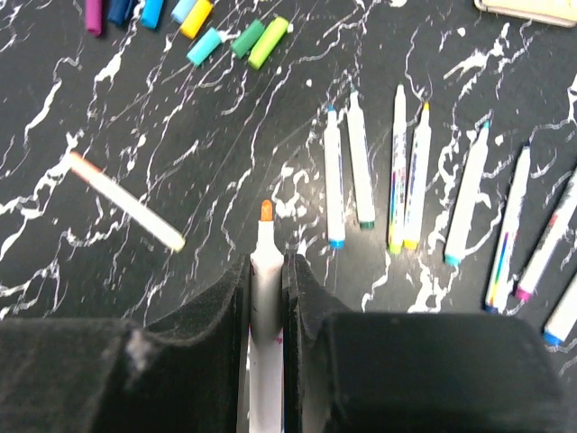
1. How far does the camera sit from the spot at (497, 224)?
About 27.2 cm
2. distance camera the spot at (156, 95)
About 29.4 cm
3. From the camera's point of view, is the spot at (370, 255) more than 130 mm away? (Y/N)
Y
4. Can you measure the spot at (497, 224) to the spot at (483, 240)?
About 1.6 cm
